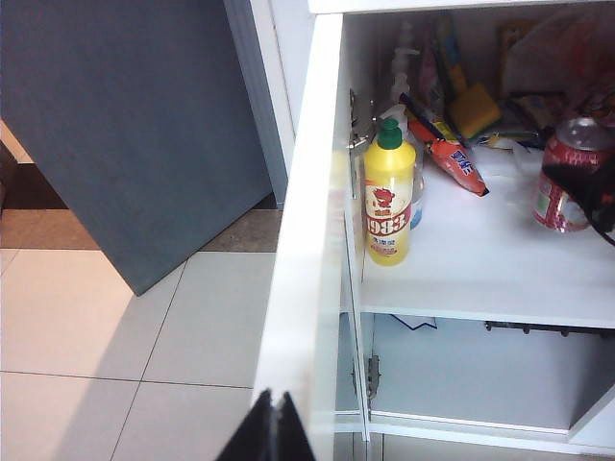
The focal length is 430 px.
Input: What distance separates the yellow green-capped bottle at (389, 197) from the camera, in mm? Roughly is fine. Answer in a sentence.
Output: The yellow green-capped bottle at (389, 197) has a depth from the camera of 565 mm.
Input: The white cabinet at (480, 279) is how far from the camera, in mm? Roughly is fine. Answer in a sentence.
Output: The camera is separated from the white cabinet at (480, 279) by 642 mm.
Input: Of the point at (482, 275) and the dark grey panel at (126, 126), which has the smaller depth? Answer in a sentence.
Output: Of the point at (482, 275) and the dark grey panel at (126, 126), the camera is closer to the point at (482, 275).
